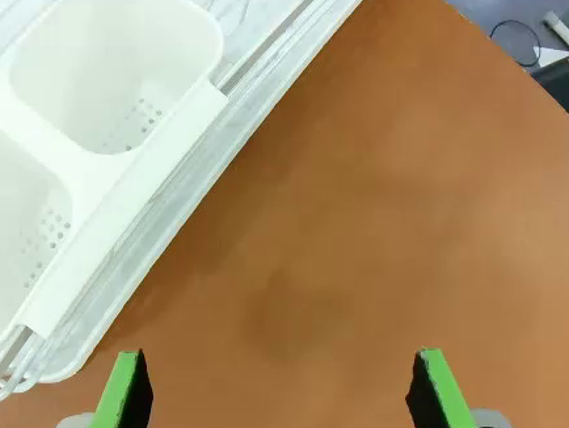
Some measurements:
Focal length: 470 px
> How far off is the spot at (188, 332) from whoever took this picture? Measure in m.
0.294 m
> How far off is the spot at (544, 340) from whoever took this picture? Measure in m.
0.339 m
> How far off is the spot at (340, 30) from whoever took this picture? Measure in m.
0.357 m
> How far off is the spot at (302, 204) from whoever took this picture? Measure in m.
0.324 m
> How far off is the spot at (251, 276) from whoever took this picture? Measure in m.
0.308 m
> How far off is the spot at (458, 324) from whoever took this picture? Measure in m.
0.328 m
